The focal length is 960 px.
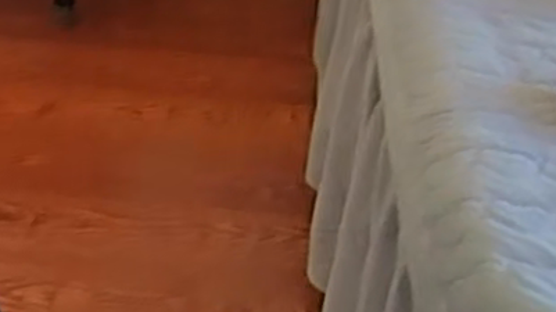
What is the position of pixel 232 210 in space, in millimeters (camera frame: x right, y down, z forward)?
(-62, 73, 1302)

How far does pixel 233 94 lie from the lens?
5.066 feet

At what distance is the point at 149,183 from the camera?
4.481ft

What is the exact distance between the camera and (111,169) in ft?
4.59

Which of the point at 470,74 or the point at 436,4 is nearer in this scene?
the point at 470,74

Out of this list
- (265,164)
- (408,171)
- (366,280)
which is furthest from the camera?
(265,164)

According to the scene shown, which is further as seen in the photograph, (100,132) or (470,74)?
(100,132)

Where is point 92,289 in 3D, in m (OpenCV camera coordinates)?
(-0.223, 0.160, 1.163)

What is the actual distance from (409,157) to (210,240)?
1.940 ft

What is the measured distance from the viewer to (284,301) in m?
1.15

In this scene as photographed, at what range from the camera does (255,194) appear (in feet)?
4.37

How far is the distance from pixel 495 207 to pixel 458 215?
0.03 m

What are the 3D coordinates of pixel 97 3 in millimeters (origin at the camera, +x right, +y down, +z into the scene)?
(-326, -276, 1730)

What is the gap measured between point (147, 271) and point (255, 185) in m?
0.21

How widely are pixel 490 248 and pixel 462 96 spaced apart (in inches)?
8.40

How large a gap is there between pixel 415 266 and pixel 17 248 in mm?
716

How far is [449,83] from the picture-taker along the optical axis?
765mm

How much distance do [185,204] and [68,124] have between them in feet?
0.87

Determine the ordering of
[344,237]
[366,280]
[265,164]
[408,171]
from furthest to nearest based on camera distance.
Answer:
[265,164] > [344,237] > [366,280] > [408,171]

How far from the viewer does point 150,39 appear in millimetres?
1681

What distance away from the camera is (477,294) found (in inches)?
21.00

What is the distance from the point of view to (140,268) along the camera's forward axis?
4.045 feet

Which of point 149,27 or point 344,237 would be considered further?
point 149,27
